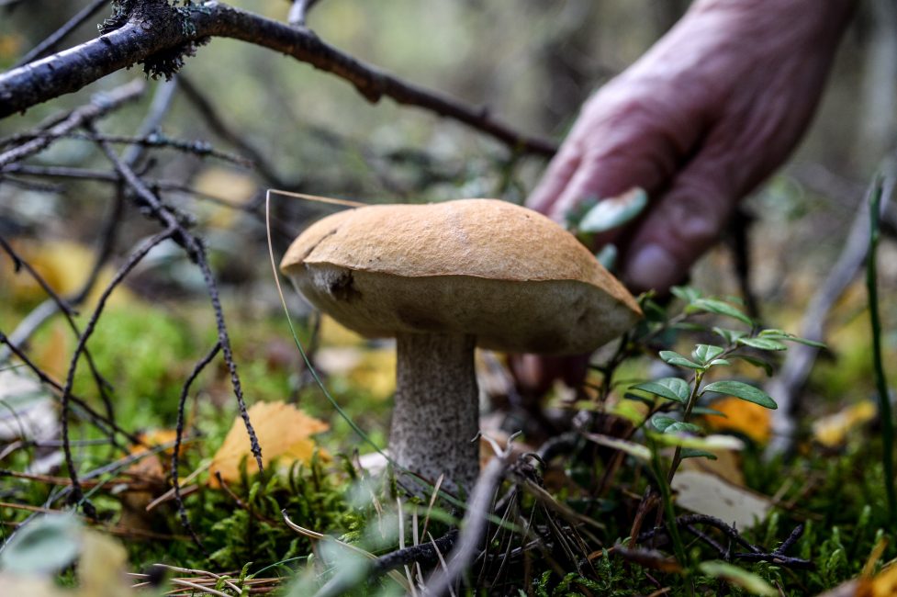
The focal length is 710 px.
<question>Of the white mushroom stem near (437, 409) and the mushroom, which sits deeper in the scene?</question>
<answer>the white mushroom stem</answer>
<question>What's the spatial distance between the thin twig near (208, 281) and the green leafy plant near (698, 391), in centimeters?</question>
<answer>16 centimetres</answer>
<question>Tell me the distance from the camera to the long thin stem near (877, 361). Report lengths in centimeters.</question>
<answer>21 centimetres</answer>
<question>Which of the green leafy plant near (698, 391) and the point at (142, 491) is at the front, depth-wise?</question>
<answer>the green leafy plant near (698, 391)</answer>
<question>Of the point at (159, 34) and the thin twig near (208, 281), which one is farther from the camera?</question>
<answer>the thin twig near (208, 281)</answer>
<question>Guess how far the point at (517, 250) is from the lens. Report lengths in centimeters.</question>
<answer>20 centimetres</answer>
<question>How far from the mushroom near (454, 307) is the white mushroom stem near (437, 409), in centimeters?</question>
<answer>6 centimetres</answer>
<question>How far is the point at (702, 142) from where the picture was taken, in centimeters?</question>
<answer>39 centimetres</answer>
